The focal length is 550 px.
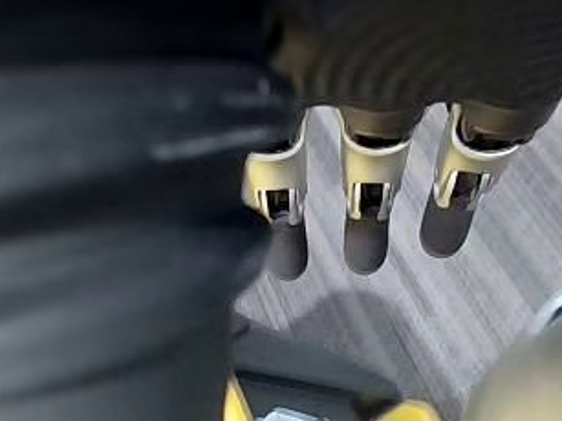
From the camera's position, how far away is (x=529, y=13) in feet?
0.230

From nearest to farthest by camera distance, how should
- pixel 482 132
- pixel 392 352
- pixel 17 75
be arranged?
pixel 17 75 → pixel 482 132 → pixel 392 352

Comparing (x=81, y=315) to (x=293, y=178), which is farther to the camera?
(x=293, y=178)

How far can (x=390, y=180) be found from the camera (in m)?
0.146

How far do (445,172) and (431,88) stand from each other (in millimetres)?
62

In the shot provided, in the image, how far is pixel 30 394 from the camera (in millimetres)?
56

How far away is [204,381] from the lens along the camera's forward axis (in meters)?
0.066

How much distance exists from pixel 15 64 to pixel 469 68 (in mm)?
58

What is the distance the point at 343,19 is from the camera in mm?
67

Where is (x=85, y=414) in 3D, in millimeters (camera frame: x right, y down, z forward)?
(-21, 22, 58)

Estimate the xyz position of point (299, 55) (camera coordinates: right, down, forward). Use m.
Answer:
(0.002, -0.018, 0.069)

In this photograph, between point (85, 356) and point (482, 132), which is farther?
point (482, 132)

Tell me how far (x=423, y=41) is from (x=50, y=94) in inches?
1.80

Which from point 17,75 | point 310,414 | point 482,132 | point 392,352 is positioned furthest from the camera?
point 392,352

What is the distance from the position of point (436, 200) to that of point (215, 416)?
10.7 centimetres

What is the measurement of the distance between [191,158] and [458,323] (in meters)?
0.614

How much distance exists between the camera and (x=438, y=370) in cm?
60.9

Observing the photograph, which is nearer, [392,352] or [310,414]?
[310,414]

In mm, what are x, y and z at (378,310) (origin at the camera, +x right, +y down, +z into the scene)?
(122, 126, 680)

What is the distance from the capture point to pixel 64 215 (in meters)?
0.052

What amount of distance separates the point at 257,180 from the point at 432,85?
59 millimetres

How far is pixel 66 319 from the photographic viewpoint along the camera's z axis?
0.054 meters

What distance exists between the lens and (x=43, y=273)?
0.174ft
